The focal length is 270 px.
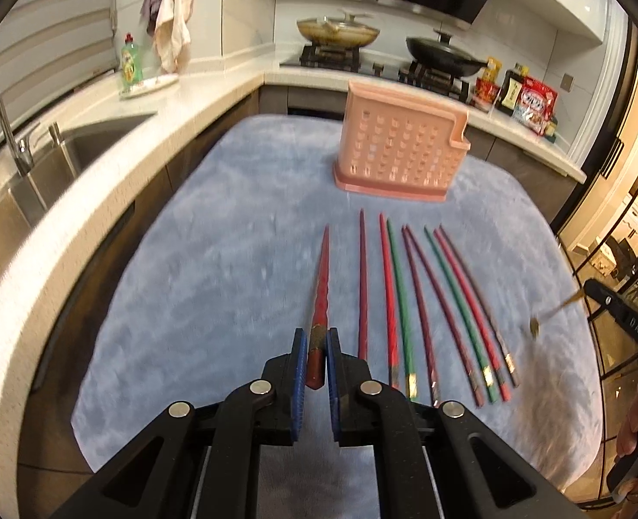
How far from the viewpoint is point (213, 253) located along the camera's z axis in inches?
11.02

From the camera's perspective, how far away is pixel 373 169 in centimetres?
35.0

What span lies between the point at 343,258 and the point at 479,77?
49.28 inches

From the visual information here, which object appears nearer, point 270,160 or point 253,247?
point 253,247

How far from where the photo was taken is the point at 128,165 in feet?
0.943

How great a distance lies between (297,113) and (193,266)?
710 mm

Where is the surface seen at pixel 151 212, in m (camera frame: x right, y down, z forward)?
(-0.267, -0.076, 0.363)

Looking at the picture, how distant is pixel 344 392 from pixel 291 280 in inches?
7.94

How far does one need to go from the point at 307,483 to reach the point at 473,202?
1.560 ft

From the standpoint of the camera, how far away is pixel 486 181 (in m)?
0.480

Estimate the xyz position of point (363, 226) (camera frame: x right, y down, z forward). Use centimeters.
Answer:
(5.6, -4.2, 33.0)

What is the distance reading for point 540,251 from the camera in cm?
35.9

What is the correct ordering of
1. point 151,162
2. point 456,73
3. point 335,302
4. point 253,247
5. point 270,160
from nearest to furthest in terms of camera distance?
point 335,302 → point 253,247 → point 151,162 → point 270,160 → point 456,73

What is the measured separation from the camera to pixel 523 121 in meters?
0.808

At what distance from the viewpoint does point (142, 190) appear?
1.070 ft

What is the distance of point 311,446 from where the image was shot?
174mm

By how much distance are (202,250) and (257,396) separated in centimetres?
24.8

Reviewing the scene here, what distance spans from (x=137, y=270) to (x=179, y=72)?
0.807m

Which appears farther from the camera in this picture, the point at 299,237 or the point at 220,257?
the point at 299,237

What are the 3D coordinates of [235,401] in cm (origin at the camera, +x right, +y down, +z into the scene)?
(-2.3, 3.9, 6.3)

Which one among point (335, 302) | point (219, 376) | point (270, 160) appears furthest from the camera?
point (270, 160)

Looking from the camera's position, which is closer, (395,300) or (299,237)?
(395,300)

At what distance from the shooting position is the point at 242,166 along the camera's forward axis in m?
0.392
